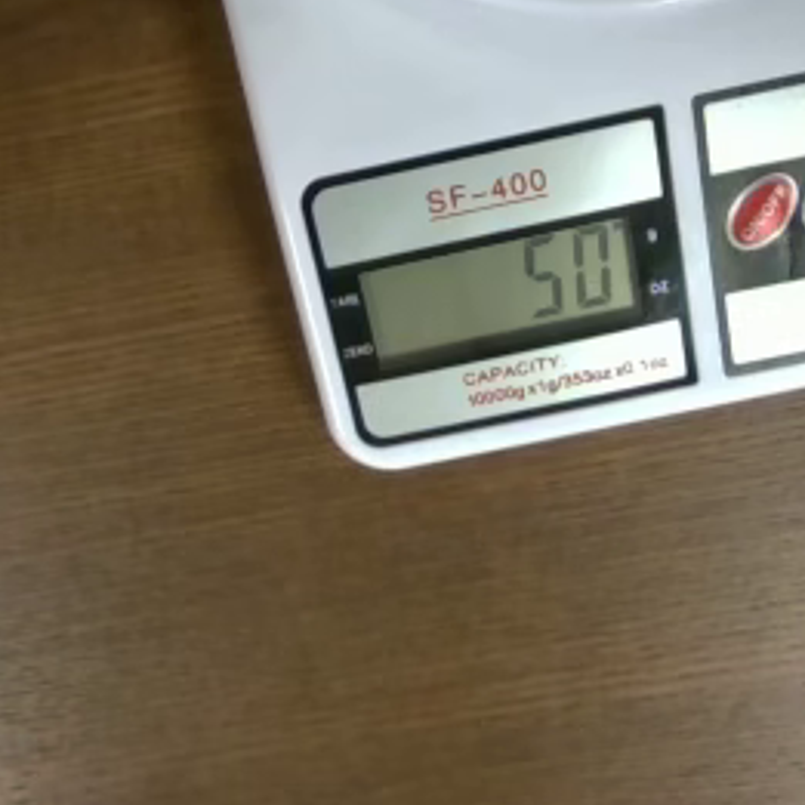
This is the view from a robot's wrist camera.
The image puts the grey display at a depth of 19.3 cm.
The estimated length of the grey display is 5.1 cm.
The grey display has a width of 1.8 cm.
